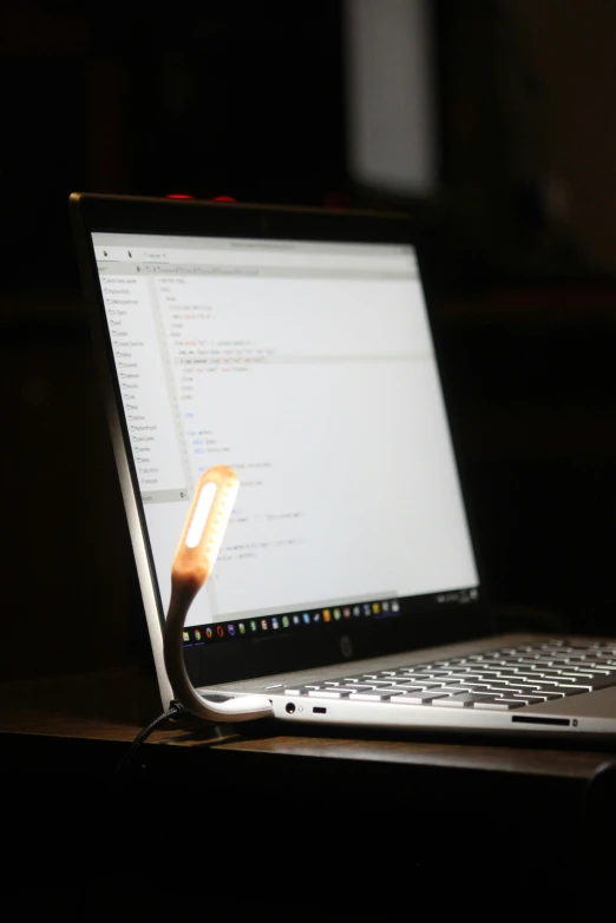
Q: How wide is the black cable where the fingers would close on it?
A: I'd estimate 4 mm.
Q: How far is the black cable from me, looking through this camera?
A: Depth: 814 mm.
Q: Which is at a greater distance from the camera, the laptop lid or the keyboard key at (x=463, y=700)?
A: Looks like the laptop lid.
